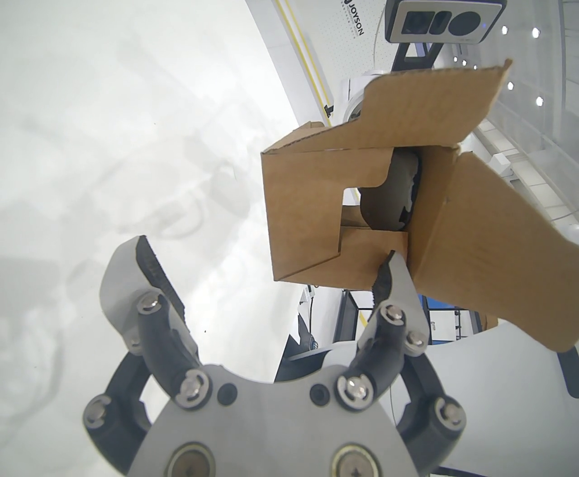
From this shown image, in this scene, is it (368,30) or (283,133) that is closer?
(283,133)

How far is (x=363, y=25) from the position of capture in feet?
6.58

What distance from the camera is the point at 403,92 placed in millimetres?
61

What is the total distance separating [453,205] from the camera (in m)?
0.08

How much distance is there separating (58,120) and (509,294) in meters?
0.32

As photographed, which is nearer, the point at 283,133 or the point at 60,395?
the point at 60,395

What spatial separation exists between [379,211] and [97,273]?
0.24m

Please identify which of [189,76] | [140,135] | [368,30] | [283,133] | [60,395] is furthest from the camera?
[368,30]

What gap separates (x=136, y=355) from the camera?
0.08 metres

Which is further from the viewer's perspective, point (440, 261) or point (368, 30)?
point (368, 30)

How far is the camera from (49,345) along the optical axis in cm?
15.3

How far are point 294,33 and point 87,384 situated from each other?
10.634 ft

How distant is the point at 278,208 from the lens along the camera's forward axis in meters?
0.11

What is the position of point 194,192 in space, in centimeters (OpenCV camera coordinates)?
(-11.0, -6.7, 29.0)

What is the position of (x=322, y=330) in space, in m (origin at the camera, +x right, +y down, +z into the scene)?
(0.393, 0.757, 1.847)

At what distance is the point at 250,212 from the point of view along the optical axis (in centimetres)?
38.4

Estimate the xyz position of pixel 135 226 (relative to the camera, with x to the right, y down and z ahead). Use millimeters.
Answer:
(-147, -17, 223)

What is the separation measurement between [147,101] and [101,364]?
283 millimetres

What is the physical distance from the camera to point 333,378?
2.31 inches

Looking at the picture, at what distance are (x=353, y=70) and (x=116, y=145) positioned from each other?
294.6cm

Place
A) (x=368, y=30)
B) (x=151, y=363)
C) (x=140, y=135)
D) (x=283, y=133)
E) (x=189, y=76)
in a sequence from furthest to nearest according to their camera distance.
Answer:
(x=368, y=30) → (x=283, y=133) → (x=189, y=76) → (x=140, y=135) → (x=151, y=363)

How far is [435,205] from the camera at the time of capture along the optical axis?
9.3cm

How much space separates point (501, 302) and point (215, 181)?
1.065ft
